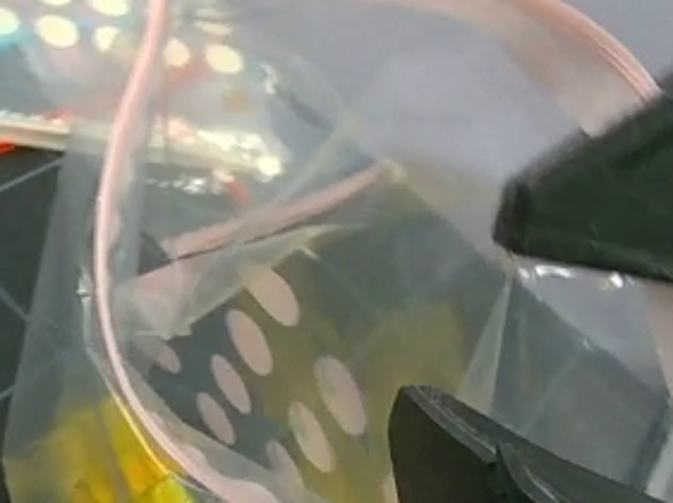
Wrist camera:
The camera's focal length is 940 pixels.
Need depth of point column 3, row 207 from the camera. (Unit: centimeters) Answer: 52.6 centimeters from the camera.
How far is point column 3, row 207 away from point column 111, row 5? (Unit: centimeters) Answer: roughly 20.9 centimeters
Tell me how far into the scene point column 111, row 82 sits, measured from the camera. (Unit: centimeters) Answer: Roughly 62.1 centimeters from the viewpoint.
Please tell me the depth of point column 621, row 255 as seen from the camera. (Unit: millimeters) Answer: Approximately 167 millimeters.
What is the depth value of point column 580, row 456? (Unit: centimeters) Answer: The depth is 63.1 centimeters.
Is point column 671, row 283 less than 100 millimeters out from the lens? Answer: No.
